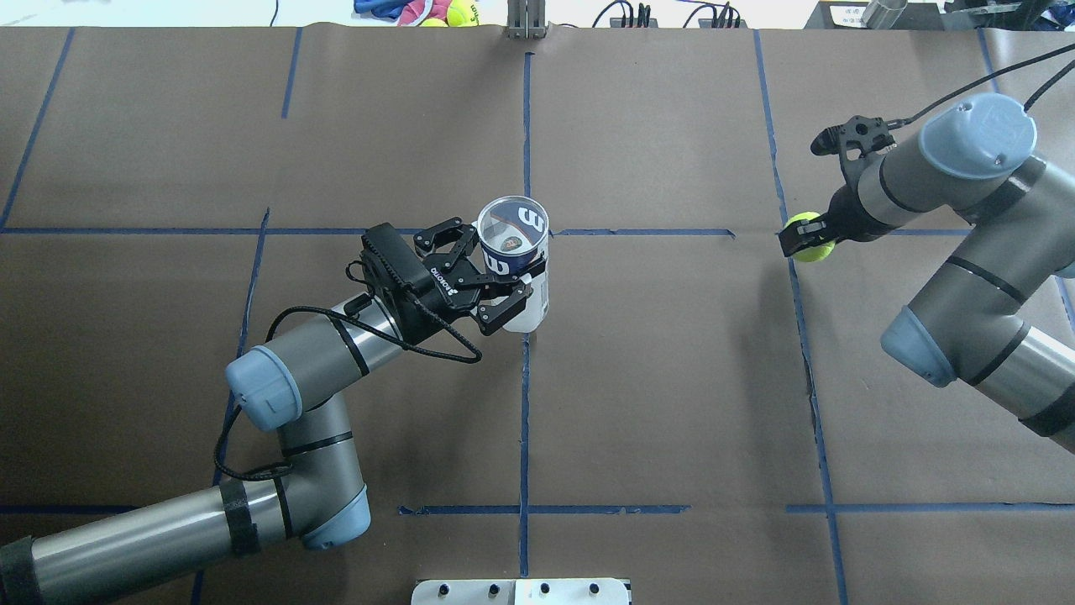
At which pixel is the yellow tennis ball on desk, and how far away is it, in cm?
(458, 13), 111.5 cm
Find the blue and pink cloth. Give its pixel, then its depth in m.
(407, 11), 1.169 m
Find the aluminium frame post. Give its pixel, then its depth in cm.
(527, 18), 99.2 cm
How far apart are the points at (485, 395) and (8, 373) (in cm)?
65.6
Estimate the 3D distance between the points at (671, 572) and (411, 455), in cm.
36.3
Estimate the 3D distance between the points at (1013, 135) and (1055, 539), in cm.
57.8
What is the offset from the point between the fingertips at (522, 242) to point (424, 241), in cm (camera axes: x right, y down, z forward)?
-10.8, 0.2, -2.6
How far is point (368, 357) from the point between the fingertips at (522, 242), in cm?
21.8
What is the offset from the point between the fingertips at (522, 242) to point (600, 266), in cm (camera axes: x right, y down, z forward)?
11.1, 1.6, 20.6
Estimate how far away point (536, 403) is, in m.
0.799
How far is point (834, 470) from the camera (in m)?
0.777
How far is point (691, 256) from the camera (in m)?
0.886
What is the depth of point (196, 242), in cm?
88.9
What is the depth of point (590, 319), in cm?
85.0
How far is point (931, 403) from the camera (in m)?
0.807
